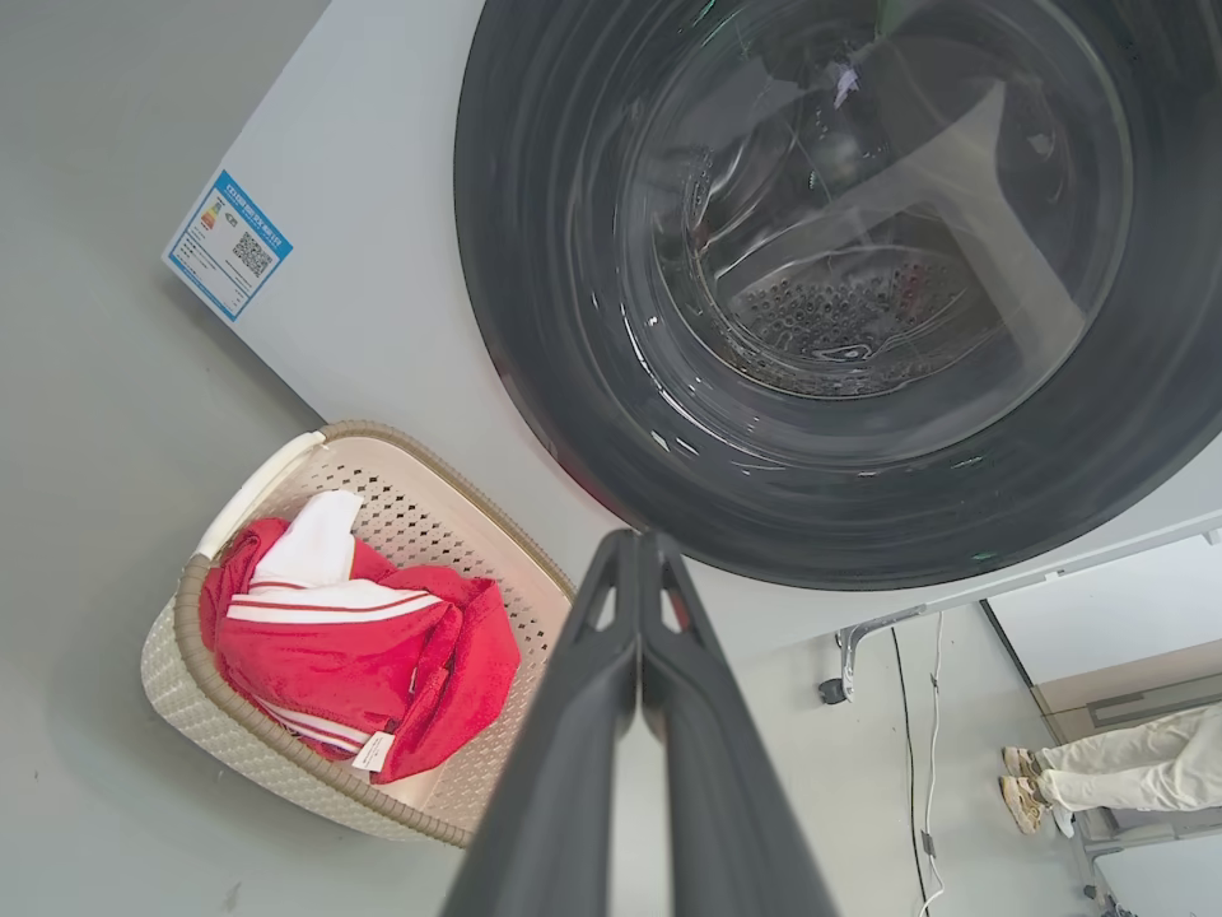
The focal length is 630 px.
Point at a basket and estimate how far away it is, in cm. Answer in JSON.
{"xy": [430, 520], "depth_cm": 46.0}
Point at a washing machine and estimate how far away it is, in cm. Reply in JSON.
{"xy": [912, 294], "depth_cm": 38.7}
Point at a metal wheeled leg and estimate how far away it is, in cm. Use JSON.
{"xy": [833, 689], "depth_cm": 113.6}
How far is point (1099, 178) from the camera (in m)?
0.31
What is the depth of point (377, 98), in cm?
35.2
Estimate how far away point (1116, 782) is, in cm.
253.7
